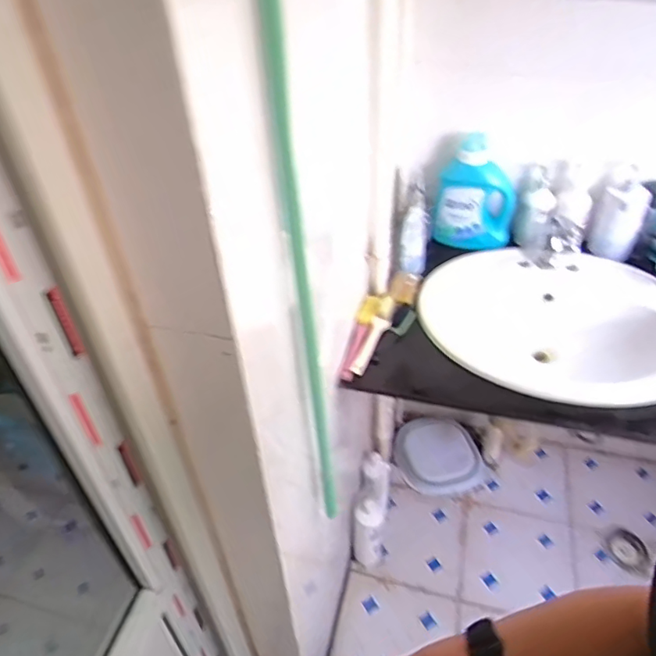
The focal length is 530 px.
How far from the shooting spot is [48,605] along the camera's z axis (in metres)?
1.523

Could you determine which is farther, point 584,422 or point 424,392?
point 424,392

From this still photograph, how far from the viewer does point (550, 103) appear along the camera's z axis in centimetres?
138.3

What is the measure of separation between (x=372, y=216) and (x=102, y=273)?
0.710 m

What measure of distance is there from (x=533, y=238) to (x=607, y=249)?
169 millimetres

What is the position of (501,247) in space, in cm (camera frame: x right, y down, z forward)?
(43.6, -20.4, 132.1)

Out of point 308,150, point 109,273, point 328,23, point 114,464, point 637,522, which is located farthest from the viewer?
point 637,522

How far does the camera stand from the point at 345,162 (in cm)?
100.4

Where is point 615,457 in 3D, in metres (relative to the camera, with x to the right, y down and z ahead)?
(0.904, 0.403, 1.704)

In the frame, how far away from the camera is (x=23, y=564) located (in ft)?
5.095

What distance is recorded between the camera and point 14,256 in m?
0.394

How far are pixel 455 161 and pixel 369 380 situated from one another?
60.2cm

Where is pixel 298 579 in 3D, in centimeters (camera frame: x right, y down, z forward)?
(-7.8, 65.3, 141.7)

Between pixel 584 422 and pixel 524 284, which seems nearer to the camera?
pixel 584 422

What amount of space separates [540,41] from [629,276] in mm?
592

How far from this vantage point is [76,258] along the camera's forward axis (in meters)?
0.412

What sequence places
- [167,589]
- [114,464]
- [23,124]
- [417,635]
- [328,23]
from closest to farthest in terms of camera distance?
[23,124], [114,464], [167,589], [328,23], [417,635]

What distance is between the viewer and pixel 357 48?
0.851 meters

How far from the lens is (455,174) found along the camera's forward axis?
1278 millimetres

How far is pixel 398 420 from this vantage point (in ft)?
6.189

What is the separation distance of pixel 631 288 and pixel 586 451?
0.783 metres

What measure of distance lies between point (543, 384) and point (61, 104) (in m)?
1.162

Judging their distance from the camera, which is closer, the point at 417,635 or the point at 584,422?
the point at 584,422
